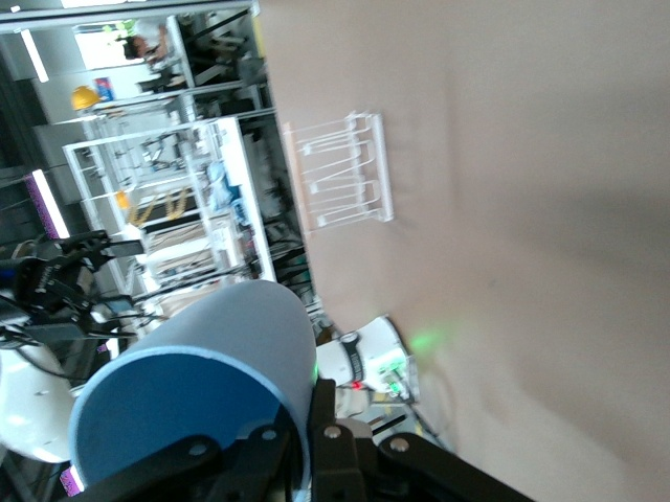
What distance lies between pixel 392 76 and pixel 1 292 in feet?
2.235

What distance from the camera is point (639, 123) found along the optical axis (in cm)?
38.9

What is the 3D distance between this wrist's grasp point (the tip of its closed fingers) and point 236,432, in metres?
0.051

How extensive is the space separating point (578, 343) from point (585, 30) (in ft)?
1.226

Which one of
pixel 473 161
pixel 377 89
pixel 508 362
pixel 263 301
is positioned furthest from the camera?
pixel 377 89

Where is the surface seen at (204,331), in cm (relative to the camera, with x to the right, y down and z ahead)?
(-4.3, 2.6, 13.2)

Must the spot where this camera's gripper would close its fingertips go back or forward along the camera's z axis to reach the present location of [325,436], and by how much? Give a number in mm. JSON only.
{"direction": "back", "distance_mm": 49}

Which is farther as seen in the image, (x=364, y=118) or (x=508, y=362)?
(x=364, y=118)

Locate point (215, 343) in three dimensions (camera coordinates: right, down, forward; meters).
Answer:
(-0.038, 0.028, 0.125)

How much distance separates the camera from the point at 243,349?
12.7 centimetres

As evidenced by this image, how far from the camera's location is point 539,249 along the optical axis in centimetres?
54.7

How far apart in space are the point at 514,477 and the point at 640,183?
24.20 inches

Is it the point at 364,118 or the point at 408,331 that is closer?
the point at 364,118

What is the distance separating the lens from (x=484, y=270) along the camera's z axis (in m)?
0.669

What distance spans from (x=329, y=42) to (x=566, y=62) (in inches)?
25.34

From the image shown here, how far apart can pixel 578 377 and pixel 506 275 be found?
0.169m

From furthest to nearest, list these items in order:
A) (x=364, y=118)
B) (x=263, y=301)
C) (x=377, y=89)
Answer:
(x=364, y=118)
(x=377, y=89)
(x=263, y=301)

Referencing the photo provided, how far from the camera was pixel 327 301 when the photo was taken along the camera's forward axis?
1.659 metres

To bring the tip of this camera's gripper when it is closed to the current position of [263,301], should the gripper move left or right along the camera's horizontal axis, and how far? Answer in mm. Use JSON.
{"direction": "left", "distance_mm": 19}

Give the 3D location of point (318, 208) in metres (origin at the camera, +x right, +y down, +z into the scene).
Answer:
(-0.058, -0.135, 1.245)

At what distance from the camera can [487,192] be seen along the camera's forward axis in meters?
0.608

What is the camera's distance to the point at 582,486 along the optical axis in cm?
59.9

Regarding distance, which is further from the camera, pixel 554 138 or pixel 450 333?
pixel 450 333

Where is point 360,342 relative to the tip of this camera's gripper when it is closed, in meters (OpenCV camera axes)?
(0.069, 0.169, 0.869)

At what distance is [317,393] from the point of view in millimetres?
145

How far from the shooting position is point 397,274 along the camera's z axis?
38.58 inches

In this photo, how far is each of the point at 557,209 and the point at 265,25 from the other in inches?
47.89
